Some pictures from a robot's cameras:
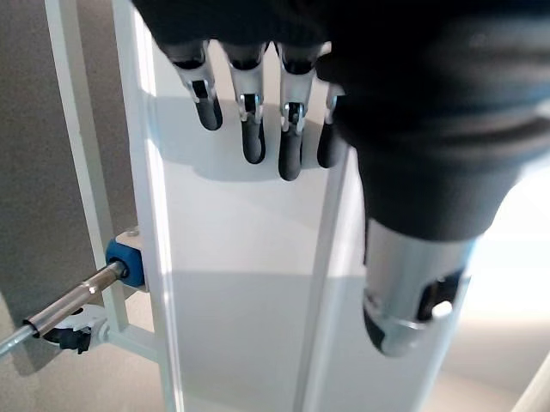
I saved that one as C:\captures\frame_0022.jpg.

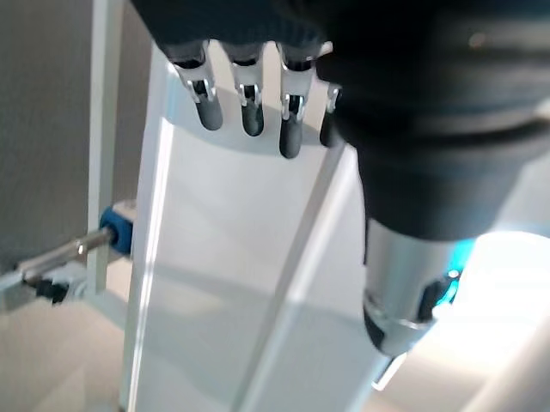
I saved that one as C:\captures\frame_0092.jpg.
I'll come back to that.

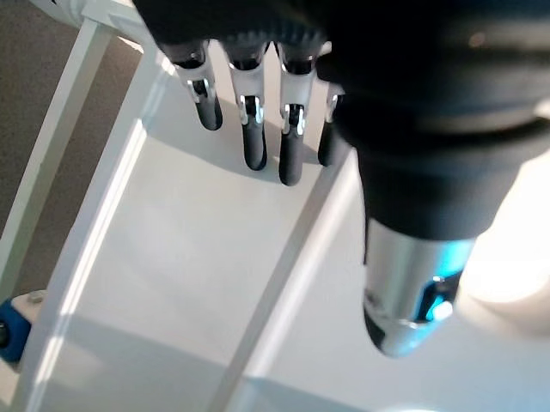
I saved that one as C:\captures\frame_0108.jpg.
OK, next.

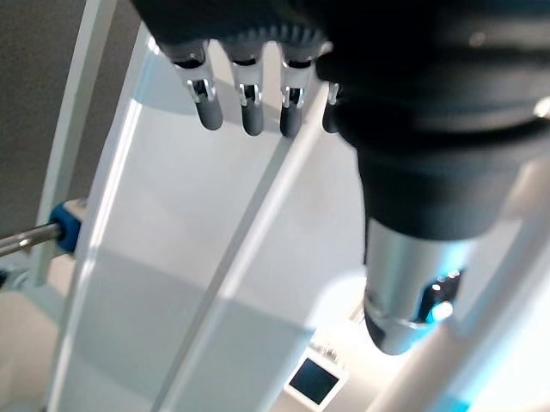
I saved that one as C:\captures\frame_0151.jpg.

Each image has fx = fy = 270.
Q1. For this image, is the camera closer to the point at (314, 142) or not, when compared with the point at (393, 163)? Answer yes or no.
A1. no

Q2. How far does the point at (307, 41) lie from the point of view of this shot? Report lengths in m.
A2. Looking through the camera, the point at (307, 41) is about 0.068 m away.

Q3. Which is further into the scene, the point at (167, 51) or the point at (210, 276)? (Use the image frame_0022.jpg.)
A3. Checking the point at (167, 51) against the point at (210, 276), the farther from the camera turns out to be the point at (210, 276).

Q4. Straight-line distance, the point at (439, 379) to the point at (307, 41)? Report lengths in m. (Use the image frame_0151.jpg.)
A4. The segment joining the point at (439, 379) and the point at (307, 41) has a length of 0.186 m.

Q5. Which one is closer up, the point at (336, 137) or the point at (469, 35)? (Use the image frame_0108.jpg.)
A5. Of the point at (336, 137) and the point at (469, 35), the camera is closer to the point at (469, 35).

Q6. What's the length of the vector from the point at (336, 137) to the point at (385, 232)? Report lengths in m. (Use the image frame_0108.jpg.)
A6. A straight line from the point at (336, 137) to the point at (385, 232) would be 0.085 m long.

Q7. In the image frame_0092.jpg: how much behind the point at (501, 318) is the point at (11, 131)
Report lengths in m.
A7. Depth-wise, the point at (11, 131) exceeds the point at (501, 318) by 0.233 m.

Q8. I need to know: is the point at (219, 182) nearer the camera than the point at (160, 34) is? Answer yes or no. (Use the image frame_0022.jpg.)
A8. no

